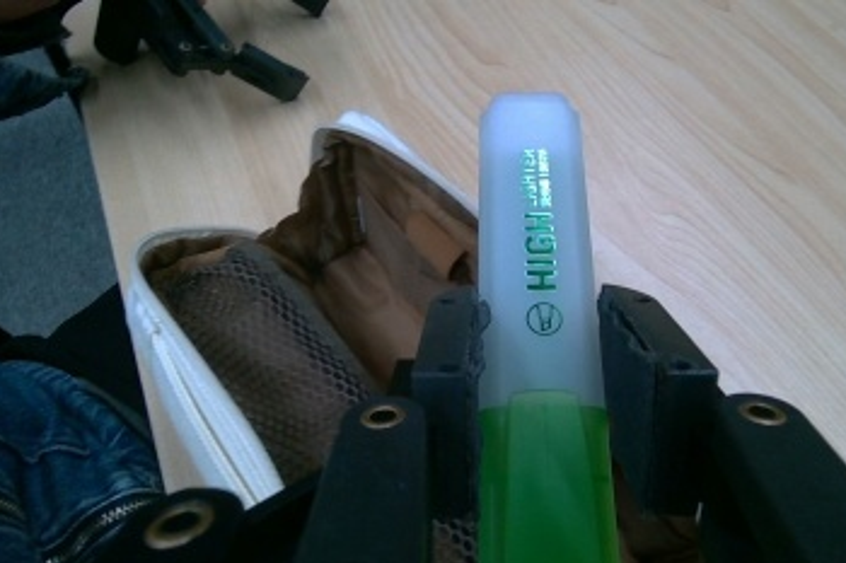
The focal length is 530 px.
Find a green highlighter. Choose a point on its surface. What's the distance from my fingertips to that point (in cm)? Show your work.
Where the fingertips would meet: pixel (536, 320), depth ≈ 11.2 cm
Green highlighter: pixel (547, 535), depth ≈ 7.0 cm
Ahead = object depth - fingertip depth = 7.0 - 11.2 = -4.2 cm
Right of the fingertips ≈ -0.2 cm
Down from the fingertips ≈ 2.6 cm
Straight-line distance = √(ahead² + right² + down²) = √((-4.2)² + (-0.2)² + 2.6²) = 4.9 cm
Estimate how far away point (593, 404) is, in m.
0.08
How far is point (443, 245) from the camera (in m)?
0.18
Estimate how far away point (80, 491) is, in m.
0.24
